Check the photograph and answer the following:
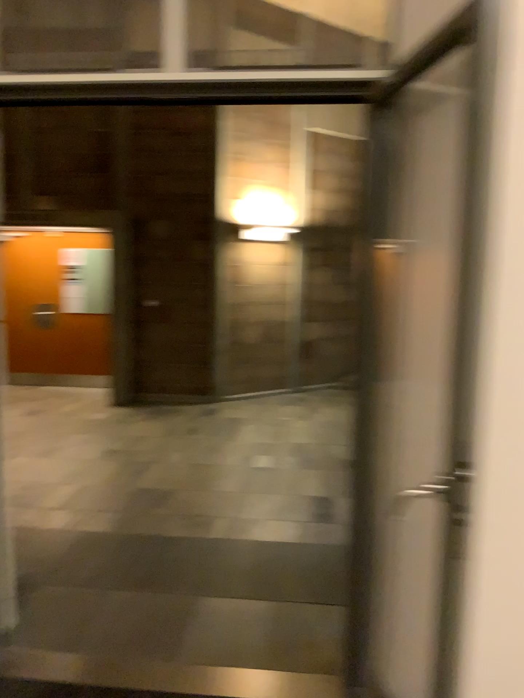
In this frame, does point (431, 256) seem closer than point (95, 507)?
Yes

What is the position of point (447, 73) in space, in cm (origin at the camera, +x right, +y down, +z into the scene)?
(54, -80, 171)

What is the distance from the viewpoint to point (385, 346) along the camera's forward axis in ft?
6.42

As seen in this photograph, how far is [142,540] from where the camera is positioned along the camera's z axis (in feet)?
11.0

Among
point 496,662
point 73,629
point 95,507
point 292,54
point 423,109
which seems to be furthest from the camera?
point 95,507

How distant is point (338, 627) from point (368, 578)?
490 mm

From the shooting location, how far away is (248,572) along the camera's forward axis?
2977 millimetres

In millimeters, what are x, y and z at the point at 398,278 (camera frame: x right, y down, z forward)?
(446, -227, 1922)

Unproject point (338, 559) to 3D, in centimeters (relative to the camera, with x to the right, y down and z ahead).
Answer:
(40, 113, 311)

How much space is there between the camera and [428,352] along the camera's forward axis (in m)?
1.86

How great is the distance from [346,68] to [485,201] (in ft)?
2.94

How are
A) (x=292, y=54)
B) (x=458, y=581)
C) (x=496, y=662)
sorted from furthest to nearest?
(x=292, y=54)
(x=496, y=662)
(x=458, y=581)

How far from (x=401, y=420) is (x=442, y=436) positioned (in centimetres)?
27

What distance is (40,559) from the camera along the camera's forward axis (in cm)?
311

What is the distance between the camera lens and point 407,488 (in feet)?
6.33

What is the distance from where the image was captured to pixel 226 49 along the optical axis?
1.97 m

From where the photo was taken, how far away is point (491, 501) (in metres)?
1.54

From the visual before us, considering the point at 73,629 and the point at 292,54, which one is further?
the point at 73,629

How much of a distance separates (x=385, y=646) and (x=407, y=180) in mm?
1630

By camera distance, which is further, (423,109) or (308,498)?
(308,498)

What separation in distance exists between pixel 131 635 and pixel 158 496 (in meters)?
1.62

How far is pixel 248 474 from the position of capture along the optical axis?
4.49 metres

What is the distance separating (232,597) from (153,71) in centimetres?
226
